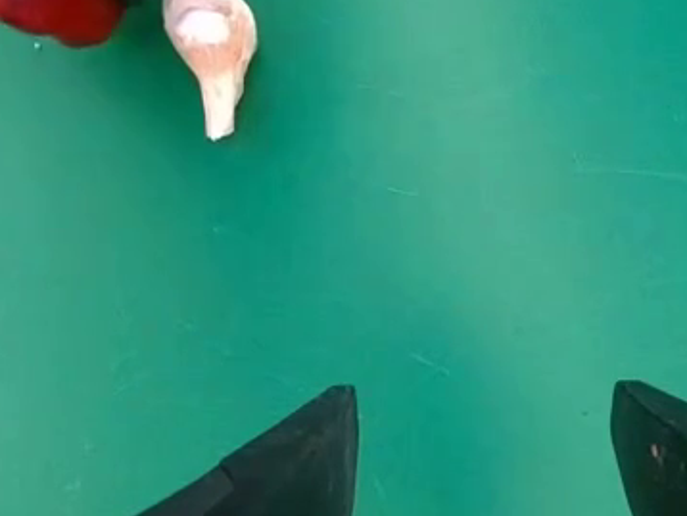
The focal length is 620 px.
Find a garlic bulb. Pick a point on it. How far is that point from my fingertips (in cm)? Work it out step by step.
Where the fingertips would meet: at (474, 415), depth ~ 10.9 cm
Garlic bulb: at (208, 14), depth ~ 27.0 cm
Ahead = object depth - fingertip depth = 27.0 - 10.9 = 16.1 cm
Right of the fingertips ~ -10.1 cm
Down from the fingertips ~ -14.9 cm
Total distance = sqrt(ahead**2 + right**2 + down**2) = sqrt(16.1**2 + (-10.1)**2 + (-14.9)**2) = 24.2 cm
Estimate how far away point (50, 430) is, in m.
0.294
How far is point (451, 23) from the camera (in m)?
0.307
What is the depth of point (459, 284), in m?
0.296
